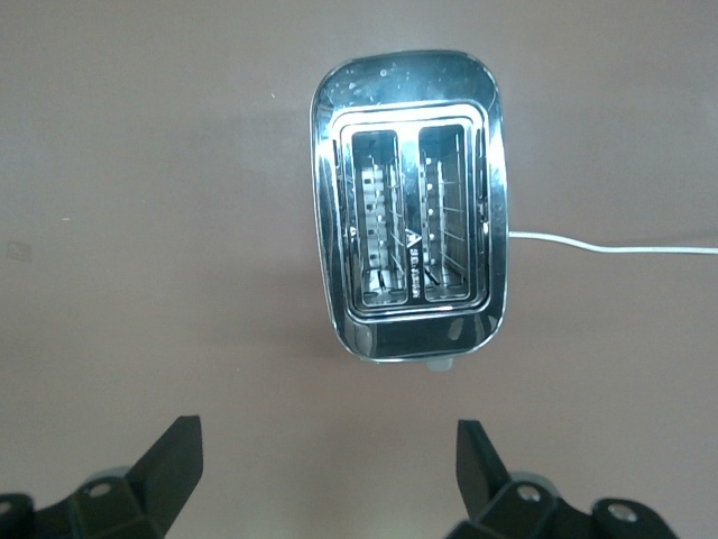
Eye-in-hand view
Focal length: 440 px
Q: What's the z-distance of the toaster from the camera? I need it in millimetres. It may not be in the frame, in which case answer n/a.
A: 348 millimeters.
Q: What's the camera's distance to the spot at (672, 66)? I need it in millimetres.
A: 501 millimeters.
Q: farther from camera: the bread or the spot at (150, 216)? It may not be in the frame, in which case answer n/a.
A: n/a
